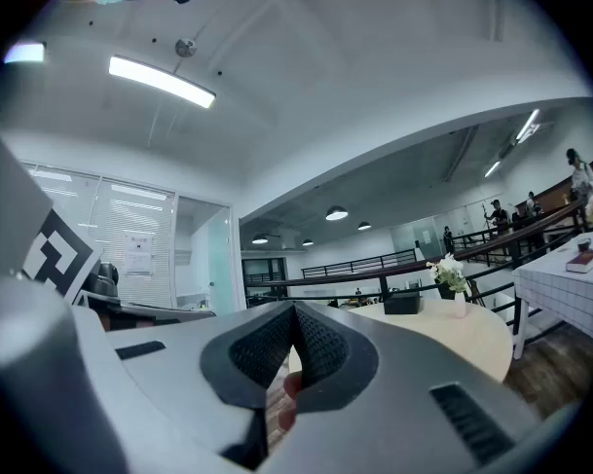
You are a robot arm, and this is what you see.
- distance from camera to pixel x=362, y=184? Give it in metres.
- The depth is 4.554 m.
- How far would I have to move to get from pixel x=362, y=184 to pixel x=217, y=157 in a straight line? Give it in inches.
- Approximately 170.5 in.
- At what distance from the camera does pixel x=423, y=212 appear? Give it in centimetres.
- Depth: 500.4 cm.
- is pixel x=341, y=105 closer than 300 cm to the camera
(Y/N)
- Y
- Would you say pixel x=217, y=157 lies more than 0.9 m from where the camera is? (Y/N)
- Y
